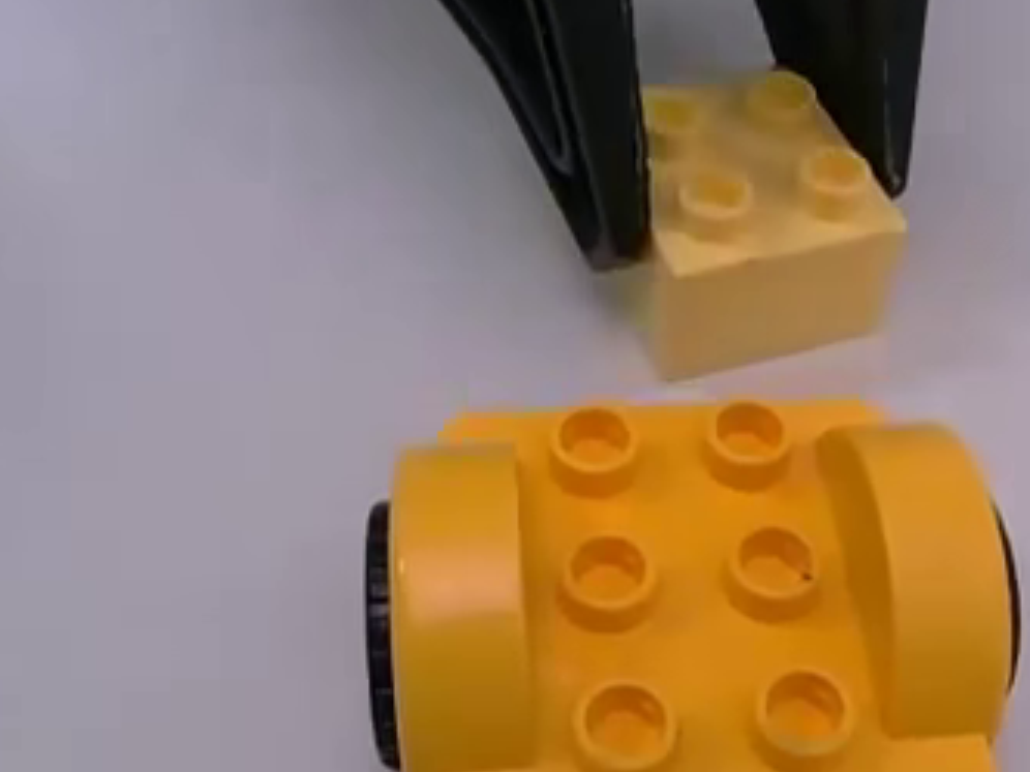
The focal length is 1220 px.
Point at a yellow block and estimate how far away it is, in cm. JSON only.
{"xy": [774, 258], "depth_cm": 14.9}
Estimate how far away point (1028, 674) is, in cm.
14.0
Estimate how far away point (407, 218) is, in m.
0.17
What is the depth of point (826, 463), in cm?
12.6
